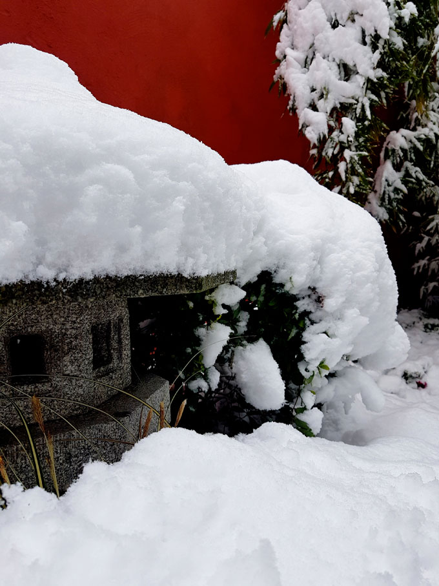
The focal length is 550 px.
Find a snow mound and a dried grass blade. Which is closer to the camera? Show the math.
Snow mound: pixel (328, 267), depth ≈ 121.0 cm
Dried grass blade: pixel (52, 462), depth ≈ 76.1 cm
Comparison: 76.1 < 121.0
Closer to the camera: dried grass blade
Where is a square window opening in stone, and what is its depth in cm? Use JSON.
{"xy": [27, 359], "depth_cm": 96.9}
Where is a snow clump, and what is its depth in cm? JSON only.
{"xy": [259, 376], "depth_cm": 117.8}
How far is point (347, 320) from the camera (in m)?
1.234
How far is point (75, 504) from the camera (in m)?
0.727
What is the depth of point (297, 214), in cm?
122.0
